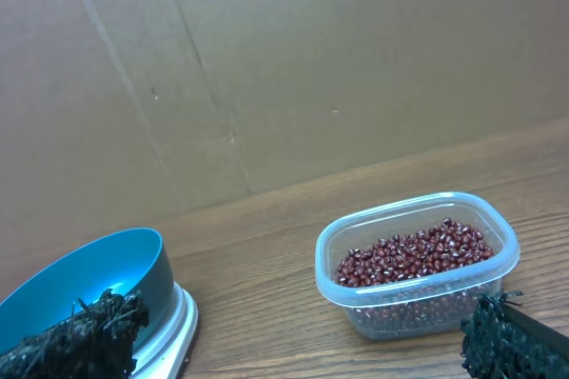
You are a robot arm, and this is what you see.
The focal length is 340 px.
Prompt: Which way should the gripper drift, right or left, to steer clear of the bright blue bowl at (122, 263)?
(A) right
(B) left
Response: (A)

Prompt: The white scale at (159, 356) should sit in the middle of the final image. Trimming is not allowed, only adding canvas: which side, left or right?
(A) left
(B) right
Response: (A)

